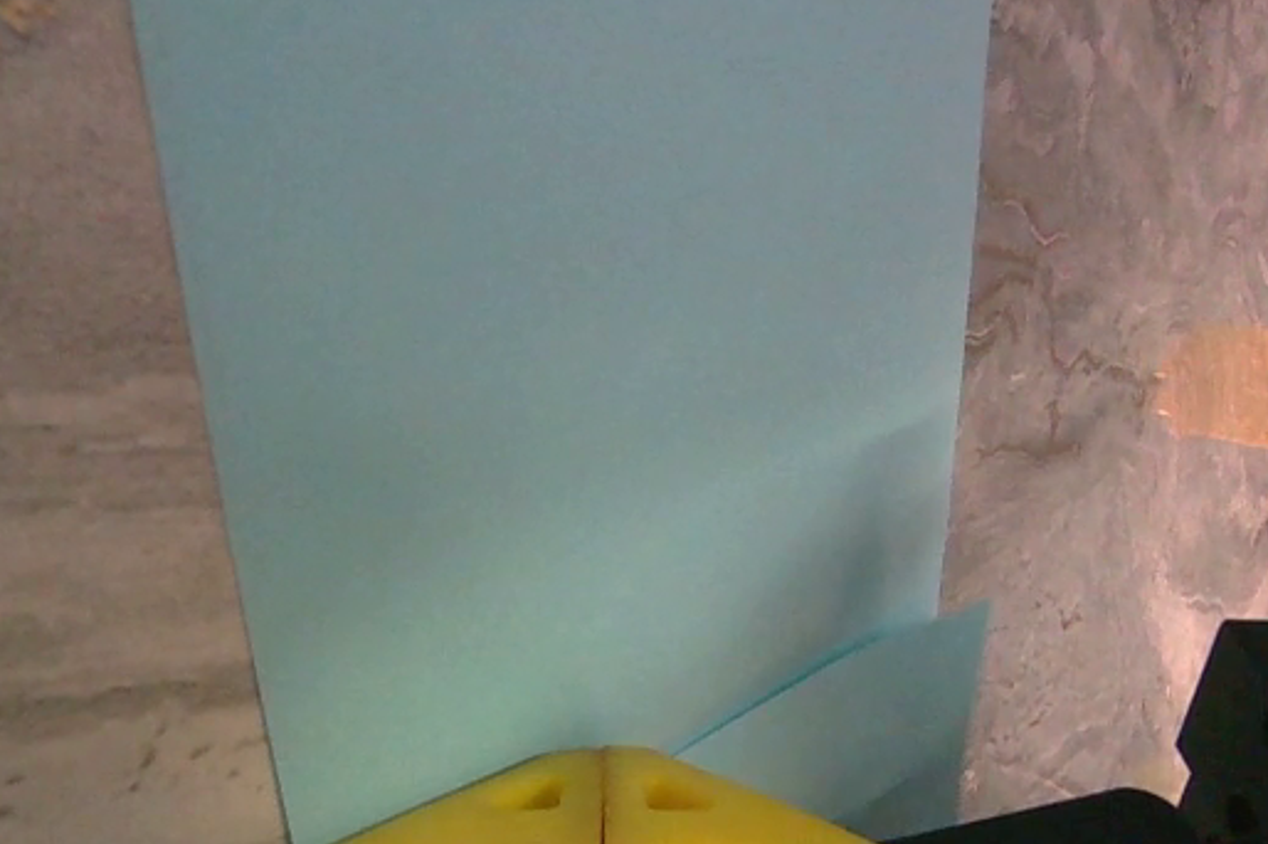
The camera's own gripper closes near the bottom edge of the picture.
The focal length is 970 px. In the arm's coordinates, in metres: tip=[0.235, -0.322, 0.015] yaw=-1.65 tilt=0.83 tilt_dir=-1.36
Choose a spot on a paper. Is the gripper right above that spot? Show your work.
Paper: at (566, 156)
Spot straight below the gripper: (578, 795)
Gap right in the picture ≈ -0.003 m
Gap up in the picture ≈ 0.060 m
Picture right, in the arm's axes = (cos(yaw), sin(yaw)) = (cos(-1.65), sin(-1.65)) = (-0.079, -0.997)
Picture up, in the arm's axes = (-sin(yaw), cos(yaw)) = (0.997, -0.079)
Move = gap right × picture right + gap up × picture up = -0.003 × (-0.079, -0.997) + 0.060 × (0.997, -0.079) = (0.060, -0.002) m
Goal = tip + move = (0.235, -0.322) + (0.060, -0.002) = (0.295, -0.324) m
Distance to move = √(0.060² + (-0.002)²) = 0.060 m
Lined up (within 0.02 m)? 0.060 ≥ 0.02, so no
